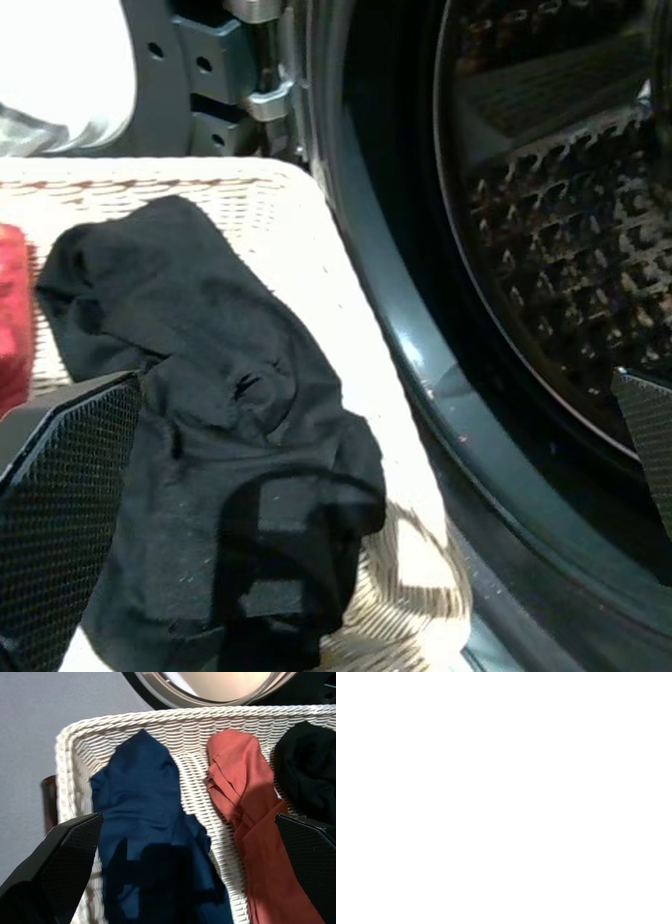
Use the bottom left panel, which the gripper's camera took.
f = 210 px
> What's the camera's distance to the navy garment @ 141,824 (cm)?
about 20.2 centimeters
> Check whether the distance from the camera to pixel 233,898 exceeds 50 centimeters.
no
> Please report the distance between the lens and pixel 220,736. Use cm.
about 29.5 centimeters
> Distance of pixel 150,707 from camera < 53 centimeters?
yes
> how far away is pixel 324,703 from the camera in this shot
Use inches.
about 13.1 inches
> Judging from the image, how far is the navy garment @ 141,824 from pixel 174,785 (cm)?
about 5.8 centimeters
